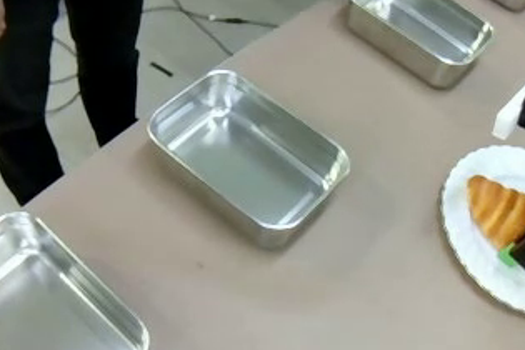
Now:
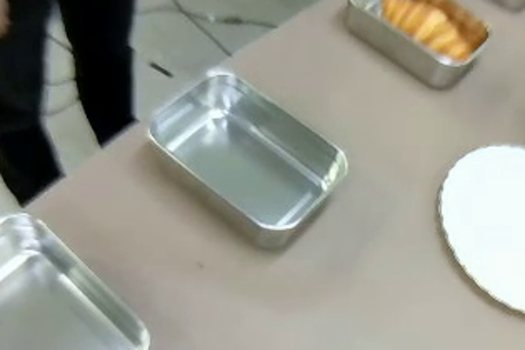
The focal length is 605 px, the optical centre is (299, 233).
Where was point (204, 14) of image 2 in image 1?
[205, 13]
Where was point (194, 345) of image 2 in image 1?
[194, 345]
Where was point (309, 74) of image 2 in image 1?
[310, 73]
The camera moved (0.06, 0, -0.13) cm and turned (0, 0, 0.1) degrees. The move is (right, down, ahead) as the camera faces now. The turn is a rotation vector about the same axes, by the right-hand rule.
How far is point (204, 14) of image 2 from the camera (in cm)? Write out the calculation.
Same point in image 1: (205, 13)
Lens distortion: too large to triangulate
Depth by eye ≈ 202.5 cm
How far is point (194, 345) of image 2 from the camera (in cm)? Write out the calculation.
Same point in image 1: (194, 345)
Lens distortion: small
Without the rotation = (194, 345) rotated by (0, 0, -0.1) degrees = (194, 345)
Parallax in x = 194 − 194 = 0 px, too small to triangulate
Depth by eye ≈ 52.9 cm
